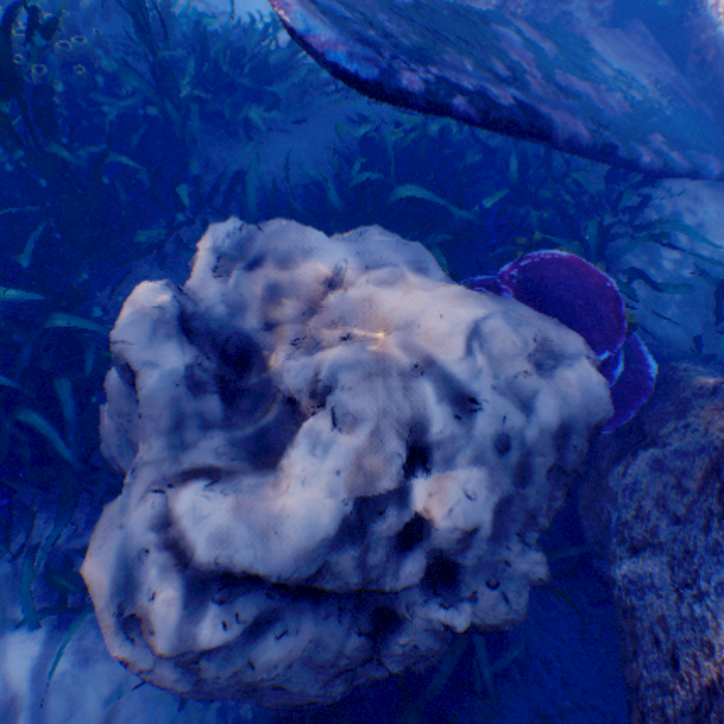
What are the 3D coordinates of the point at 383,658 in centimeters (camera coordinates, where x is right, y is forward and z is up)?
(12, 308, -160)

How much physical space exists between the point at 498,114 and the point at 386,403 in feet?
8.26

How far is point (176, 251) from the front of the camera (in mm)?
5492

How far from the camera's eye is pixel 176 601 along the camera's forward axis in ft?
8.29

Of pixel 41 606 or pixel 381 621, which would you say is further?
pixel 41 606

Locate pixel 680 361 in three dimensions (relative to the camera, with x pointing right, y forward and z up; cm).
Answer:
(288, 485, 2)

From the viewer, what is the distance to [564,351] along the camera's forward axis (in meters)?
3.11

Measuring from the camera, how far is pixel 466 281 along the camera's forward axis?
4.79m

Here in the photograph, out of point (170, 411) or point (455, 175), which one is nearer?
point (170, 411)

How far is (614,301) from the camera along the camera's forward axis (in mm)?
4382

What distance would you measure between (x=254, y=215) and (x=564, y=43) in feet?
13.9

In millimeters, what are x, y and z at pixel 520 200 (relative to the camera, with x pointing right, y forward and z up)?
(1776, 5910, 1822)

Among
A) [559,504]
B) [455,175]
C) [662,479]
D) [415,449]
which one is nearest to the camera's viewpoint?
[415,449]

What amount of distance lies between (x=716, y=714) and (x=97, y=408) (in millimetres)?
4870

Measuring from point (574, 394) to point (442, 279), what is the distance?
4.70 feet

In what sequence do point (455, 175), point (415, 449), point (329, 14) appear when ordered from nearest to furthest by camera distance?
1. point (415, 449)
2. point (329, 14)
3. point (455, 175)

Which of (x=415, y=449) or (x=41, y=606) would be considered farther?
(x=41, y=606)

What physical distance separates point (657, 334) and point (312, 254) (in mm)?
3564

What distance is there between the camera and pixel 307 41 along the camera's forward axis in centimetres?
302

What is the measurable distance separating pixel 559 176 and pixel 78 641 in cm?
646

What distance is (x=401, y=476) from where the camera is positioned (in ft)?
8.41

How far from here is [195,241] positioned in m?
5.50

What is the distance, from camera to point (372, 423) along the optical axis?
256 cm
